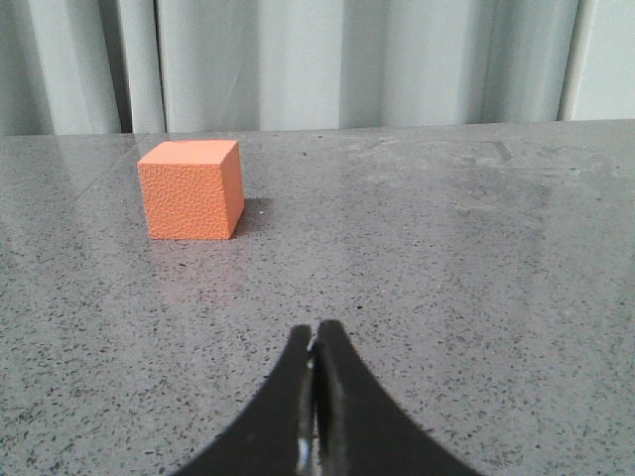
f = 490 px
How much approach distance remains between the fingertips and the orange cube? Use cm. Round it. 23 centimetres
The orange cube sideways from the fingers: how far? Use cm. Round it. 9 centimetres to the left
